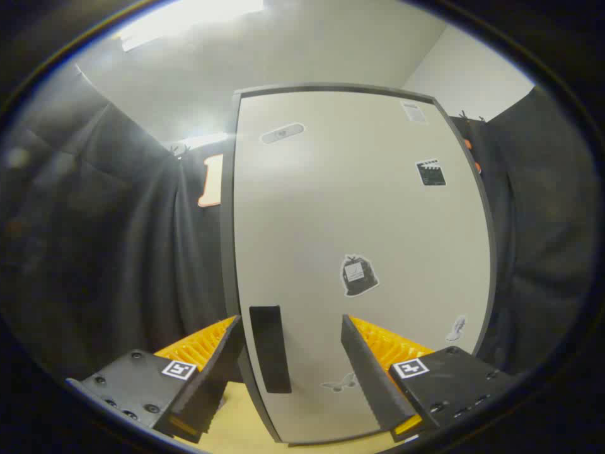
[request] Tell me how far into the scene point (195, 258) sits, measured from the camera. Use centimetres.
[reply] 67.4
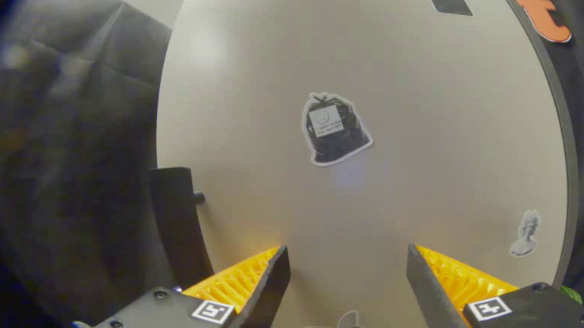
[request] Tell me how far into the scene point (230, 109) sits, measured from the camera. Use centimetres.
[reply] 19.0
